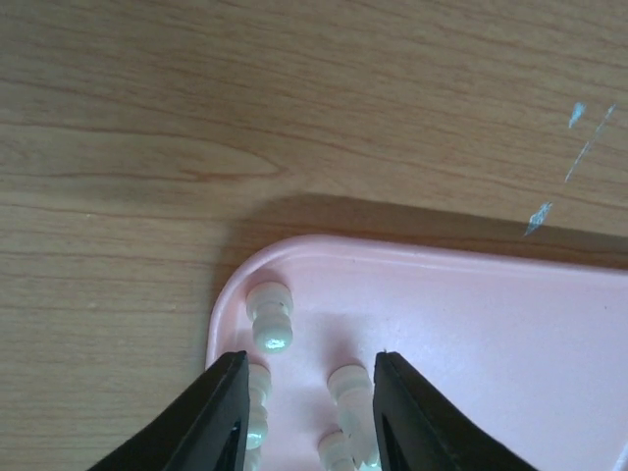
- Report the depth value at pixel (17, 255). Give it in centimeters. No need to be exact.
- ~12 cm.
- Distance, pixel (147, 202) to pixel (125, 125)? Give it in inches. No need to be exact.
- ~1 in.
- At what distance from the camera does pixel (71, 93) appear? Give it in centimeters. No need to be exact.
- ~11 cm.
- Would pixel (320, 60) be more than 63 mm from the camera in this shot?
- Yes.
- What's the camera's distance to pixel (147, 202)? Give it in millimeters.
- ~120 mm.
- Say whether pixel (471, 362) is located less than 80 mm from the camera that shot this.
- No.
